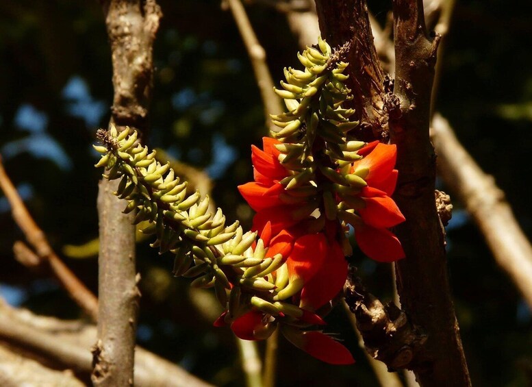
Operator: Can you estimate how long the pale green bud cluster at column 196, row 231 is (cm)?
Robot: ~12.9 cm.
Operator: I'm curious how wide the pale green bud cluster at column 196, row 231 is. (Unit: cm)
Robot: ~3.7 cm.
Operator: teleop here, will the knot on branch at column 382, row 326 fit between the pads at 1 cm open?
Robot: Nope.
